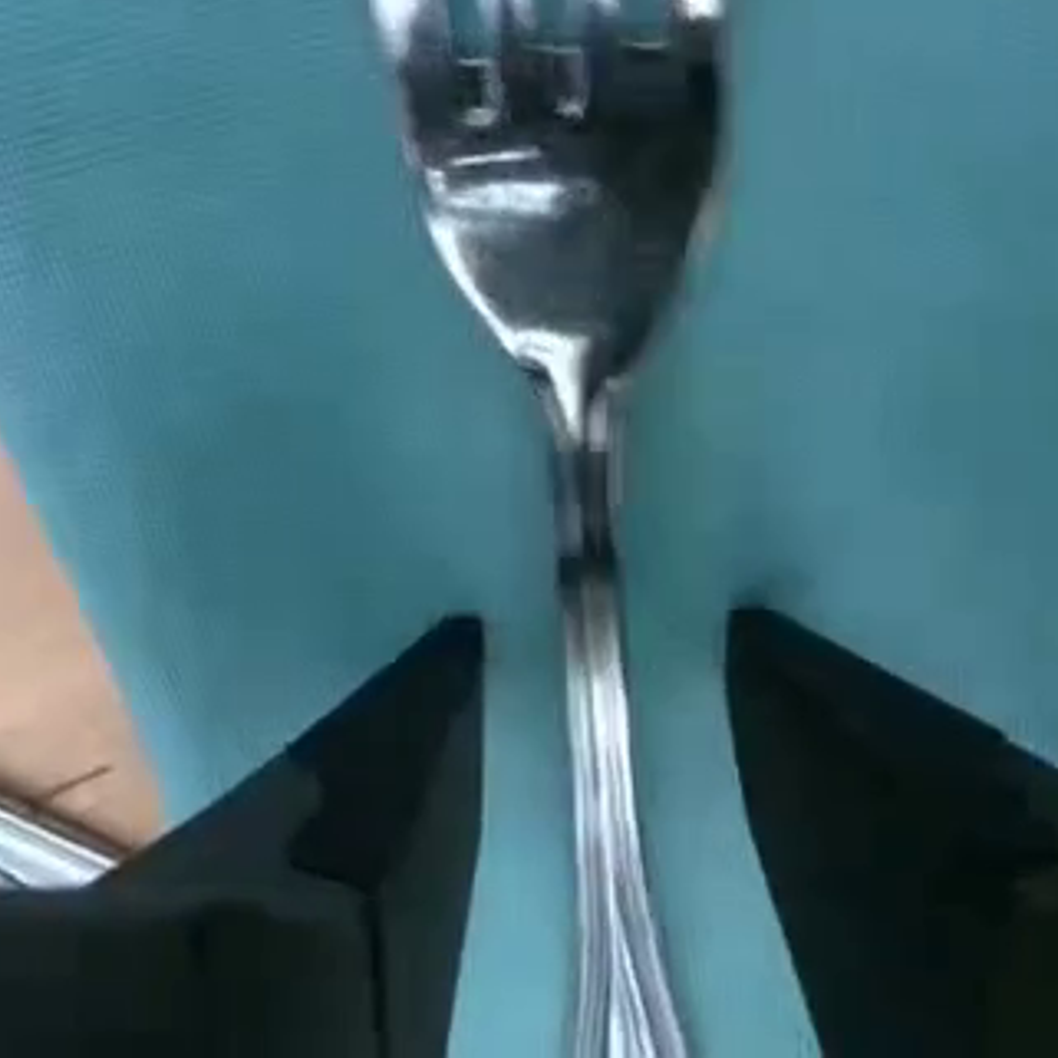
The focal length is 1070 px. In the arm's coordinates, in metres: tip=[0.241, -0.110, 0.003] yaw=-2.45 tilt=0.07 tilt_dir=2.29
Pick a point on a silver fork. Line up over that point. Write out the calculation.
Silver fork: pixel (555, 70)
Going straight down, the gripper lands at: (609, 663)
Gap right in the picture ~ -0.006 m
Gap up in the picture ~ 0.057 m
Picture right, in the arm's axes = (cos(yaw), sin(yaw)) = (cos(-2.45), sin(-2.45)) = (-0.770, -0.638)
Picture up, in the arm's axes = (-sin(yaw), cos(yaw)) = (0.638, -0.770)
Move = gap right * picture right + gap up * picture up = -0.006 * (-0.770, -0.638) + 0.057 * (0.638, -0.770) = (0.041, -0.040) m
New position = tip + move = (0.241, -0.110) + (0.041, -0.040) = (0.282, -0.150) m
Length of the move = sqrt(0.041**2 + (-0.040)**2) = 0.057 m
Lined up already (within 0.02 m)? 0.057 >= 0.02, so no
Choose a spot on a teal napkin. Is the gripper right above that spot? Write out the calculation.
Teal napkin: pixel (1029, 367)
Going straight down, the gripper lands at: (609, 663)
Gap right in the picture ~ 0.038 m
Gap up in the picture ~ 0.032 m
Picture right, in the arm's axes = (cos(yaw), sin(yaw)) = (cos(-2.45), sin(-2.45)) = (-0.770, -0.638)
Picture up, in the arm's axes = (-sin(yaw), cos(yaw)) = (0.638, -0.770)
Move = gap right * picture right + gap up * picture up = 0.038 * (-0.770, -0.638) + 0.032 * (0.638, -0.770) = (-0.009, -0.049) m
New position = tip + move = (0.241, -0.110) + (-0.009, -0.049) = (0.232, -0.159) m
Length of the move = sqrt((-0.009)**2 + (-0.049)**2) = 0.050 m
Lined up (within 0.02 m)? 0.050 >= 0.02, so no
